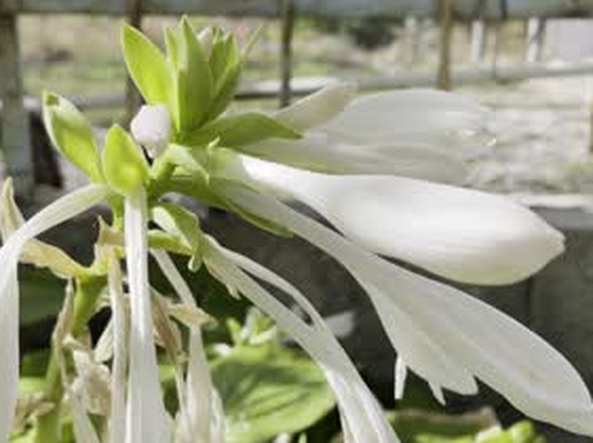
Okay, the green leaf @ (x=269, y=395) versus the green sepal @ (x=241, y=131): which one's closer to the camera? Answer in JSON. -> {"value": "green sepal"}
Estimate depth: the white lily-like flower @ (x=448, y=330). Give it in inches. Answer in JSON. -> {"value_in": 15.1}
